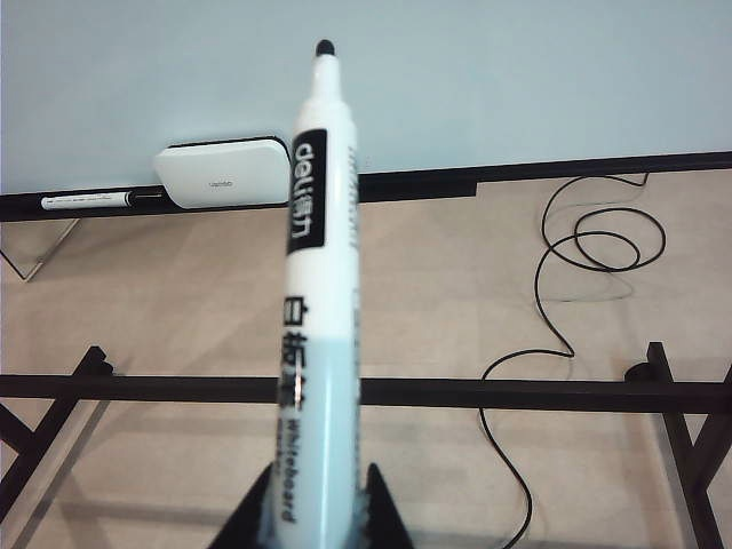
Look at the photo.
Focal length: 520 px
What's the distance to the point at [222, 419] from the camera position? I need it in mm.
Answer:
1145
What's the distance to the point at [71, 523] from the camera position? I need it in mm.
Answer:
1030
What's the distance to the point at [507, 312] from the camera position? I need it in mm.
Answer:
1218
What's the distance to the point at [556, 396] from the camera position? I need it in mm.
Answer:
667
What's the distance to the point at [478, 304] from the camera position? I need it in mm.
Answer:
1252
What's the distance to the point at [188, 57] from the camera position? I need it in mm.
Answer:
435
